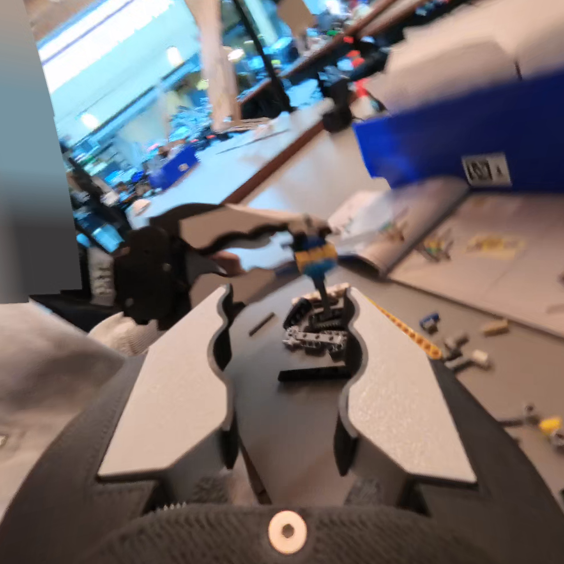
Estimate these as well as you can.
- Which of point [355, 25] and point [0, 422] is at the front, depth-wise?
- Point [0, 422].
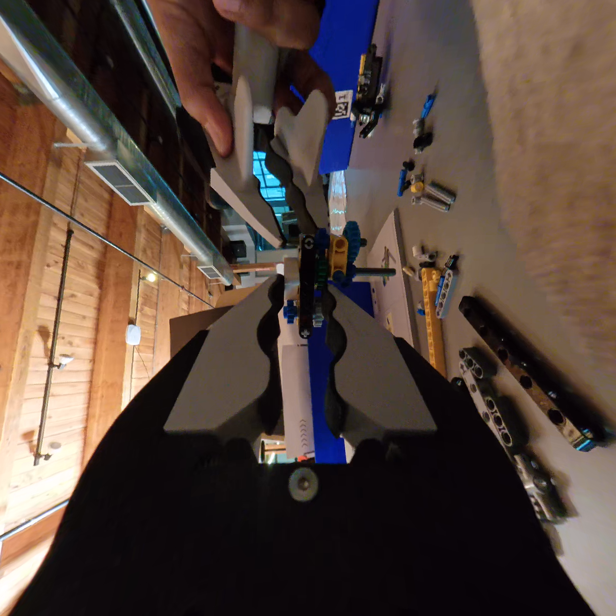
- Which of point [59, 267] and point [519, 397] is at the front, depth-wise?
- Point [519, 397].
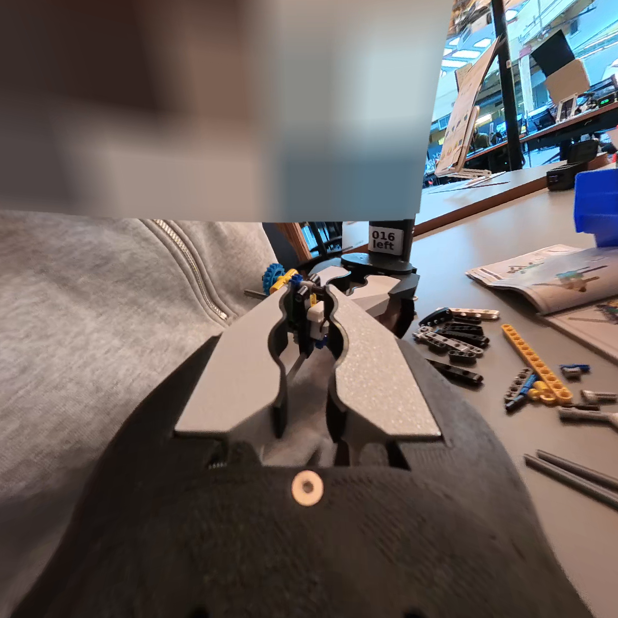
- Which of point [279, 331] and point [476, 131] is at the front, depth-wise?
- Point [279, 331].
